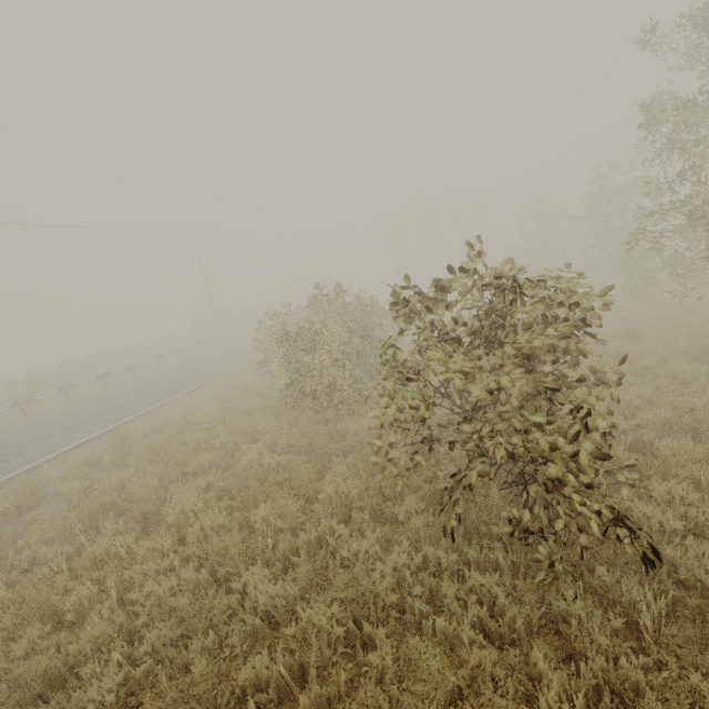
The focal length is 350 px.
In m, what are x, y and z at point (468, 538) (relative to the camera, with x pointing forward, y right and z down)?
(4.96, 1.59, 2.58)

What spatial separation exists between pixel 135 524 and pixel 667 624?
7.49 meters

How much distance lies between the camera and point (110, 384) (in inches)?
847

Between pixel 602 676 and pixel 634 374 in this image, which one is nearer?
pixel 602 676

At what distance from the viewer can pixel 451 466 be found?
19.2 feet

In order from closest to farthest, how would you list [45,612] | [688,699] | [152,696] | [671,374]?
1. [688,699]
2. [152,696]
3. [45,612]
4. [671,374]

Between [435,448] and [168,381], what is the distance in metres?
15.9

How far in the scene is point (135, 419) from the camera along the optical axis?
12.9 meters

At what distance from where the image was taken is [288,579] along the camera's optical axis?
4.32m

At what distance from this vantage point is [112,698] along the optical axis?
10.9 feet

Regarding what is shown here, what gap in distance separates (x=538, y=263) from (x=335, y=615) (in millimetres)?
27907

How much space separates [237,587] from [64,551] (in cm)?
367

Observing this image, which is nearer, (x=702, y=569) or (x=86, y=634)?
(x=702, y=569)

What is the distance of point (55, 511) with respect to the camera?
7.54 meters

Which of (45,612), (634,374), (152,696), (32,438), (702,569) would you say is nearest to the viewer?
(702,569)

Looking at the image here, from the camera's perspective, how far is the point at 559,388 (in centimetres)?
375

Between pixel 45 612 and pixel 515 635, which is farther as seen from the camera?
pixel 45 612

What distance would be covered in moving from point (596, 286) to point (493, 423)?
24.5 meters

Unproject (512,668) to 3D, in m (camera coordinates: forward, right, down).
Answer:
(3.32, 1.48, 2.95)

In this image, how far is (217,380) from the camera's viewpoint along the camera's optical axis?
55.3ft

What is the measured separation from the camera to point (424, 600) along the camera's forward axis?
4.02 meters

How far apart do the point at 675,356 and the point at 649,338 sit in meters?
1.38
